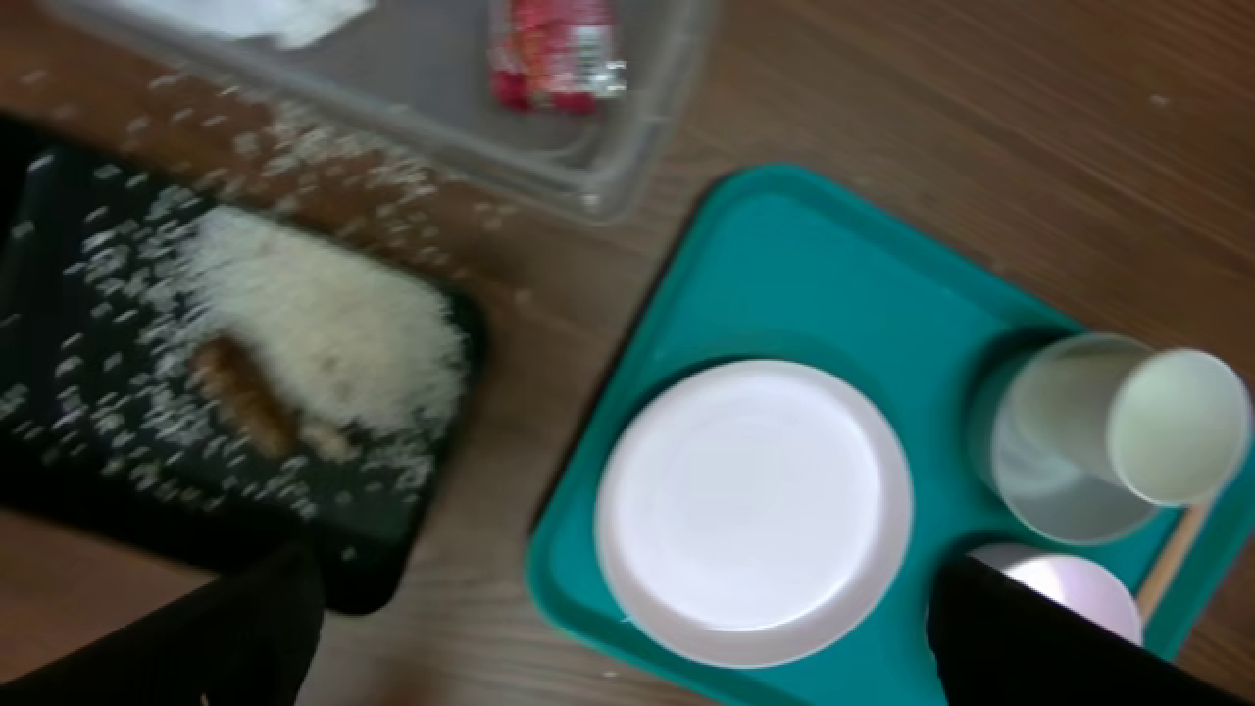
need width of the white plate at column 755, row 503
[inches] 7.5 in
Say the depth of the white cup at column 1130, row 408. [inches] 12.1 in
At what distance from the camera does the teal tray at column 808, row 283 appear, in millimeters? 377 mm
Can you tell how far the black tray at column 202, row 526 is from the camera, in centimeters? 36.0 cm
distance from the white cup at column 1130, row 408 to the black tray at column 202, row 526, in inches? 19.5 in
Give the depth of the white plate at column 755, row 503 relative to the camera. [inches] 15.3 in
